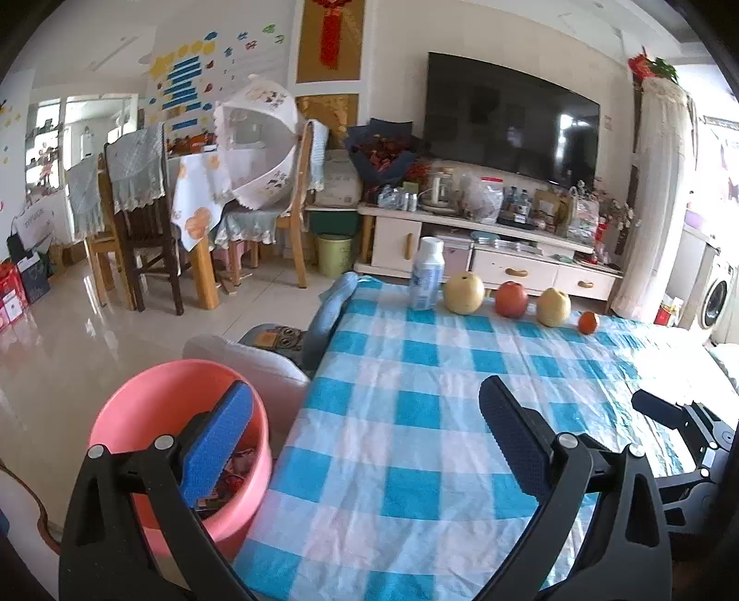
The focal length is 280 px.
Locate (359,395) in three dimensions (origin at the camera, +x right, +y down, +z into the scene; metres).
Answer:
(-0.008, 0.115, 0.339)

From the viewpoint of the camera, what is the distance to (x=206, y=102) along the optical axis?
1.485 m

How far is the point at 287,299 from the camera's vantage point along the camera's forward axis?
144.7 cm

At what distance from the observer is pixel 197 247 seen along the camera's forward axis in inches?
45.20

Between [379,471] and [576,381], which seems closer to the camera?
[379,471]

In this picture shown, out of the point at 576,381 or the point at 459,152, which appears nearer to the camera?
the point at 576,381

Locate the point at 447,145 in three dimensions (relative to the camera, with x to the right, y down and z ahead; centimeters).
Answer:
(48.4, -91.6, 143.7)

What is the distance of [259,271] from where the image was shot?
173.2 cm

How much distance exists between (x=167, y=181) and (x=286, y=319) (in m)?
0.841

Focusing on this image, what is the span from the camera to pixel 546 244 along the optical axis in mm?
1407

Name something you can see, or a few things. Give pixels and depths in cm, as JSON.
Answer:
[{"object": "wrappers", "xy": [235, 467], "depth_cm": 30.7}, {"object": "checked tablecloth", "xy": [439, 393], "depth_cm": 34.8}]

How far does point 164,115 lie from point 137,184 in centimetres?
146.1

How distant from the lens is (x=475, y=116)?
4.309ft

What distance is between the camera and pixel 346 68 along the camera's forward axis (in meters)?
1.305

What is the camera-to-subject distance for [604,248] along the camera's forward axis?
4.420 ft

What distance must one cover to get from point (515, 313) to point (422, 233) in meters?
1.058

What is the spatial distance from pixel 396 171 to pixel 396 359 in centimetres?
128.5

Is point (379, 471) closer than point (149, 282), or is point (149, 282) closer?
point (379, 471)
